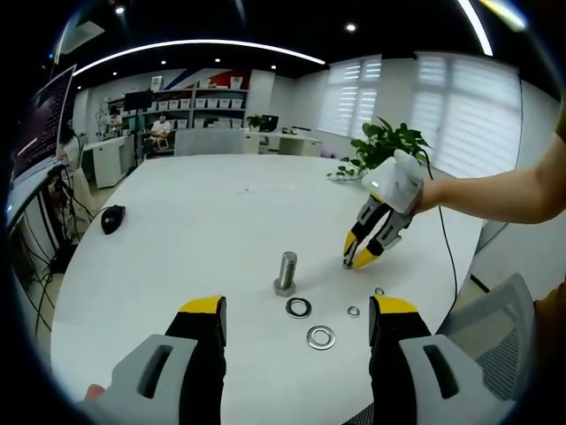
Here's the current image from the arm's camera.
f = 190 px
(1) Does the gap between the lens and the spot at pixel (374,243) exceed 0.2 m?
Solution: Yes.
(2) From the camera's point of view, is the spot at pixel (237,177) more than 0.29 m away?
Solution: Yes.
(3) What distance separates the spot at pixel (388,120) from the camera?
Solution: Approx. 2.424 m.
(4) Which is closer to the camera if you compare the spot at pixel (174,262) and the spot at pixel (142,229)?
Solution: The spot at pixel (174,262).
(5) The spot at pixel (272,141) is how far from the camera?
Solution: Approx. 4.158 m.
